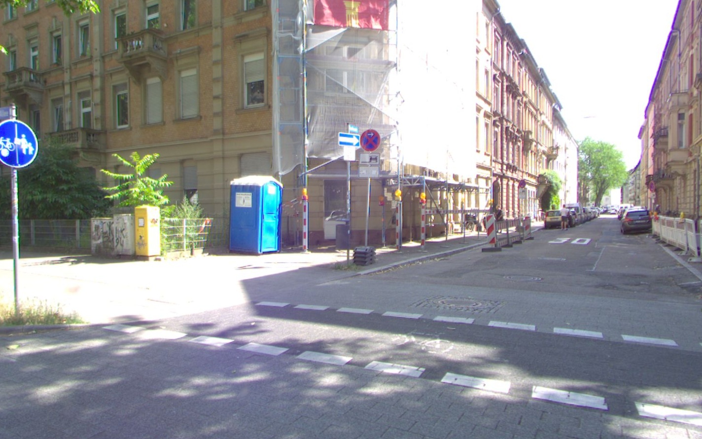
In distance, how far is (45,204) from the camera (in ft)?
49.2

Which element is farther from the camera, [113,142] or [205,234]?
[113,142]

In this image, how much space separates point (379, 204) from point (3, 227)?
14.1m

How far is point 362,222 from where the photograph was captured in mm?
18416

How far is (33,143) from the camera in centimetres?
628

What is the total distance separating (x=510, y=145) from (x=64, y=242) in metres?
34.9

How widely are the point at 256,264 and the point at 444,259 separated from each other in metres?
6.92

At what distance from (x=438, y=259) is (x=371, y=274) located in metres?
5.26

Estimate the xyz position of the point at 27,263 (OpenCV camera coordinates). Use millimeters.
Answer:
(-8500, 1100, 12124)

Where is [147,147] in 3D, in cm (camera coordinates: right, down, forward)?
(-921, -313, 2123)

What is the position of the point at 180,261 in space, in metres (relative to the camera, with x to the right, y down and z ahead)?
(-4.40, 1.04, 12.15)

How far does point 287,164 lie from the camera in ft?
57.6

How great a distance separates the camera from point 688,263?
45.4 feet

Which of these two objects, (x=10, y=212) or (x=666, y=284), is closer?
(x=666, y=284)

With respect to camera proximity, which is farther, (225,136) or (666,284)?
(225,136)

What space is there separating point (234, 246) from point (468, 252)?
8956mm

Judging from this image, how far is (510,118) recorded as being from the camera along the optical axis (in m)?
41.2

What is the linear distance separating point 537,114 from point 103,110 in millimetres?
47254

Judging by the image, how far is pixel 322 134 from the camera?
16628 millimetres

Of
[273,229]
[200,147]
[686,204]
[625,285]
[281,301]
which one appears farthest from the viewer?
[686,204]

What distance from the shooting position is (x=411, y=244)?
1941 cm

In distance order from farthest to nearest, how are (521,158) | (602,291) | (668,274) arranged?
1. (521,158)
2. (668,274)
3. (602,291)

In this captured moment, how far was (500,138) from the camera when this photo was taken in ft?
127
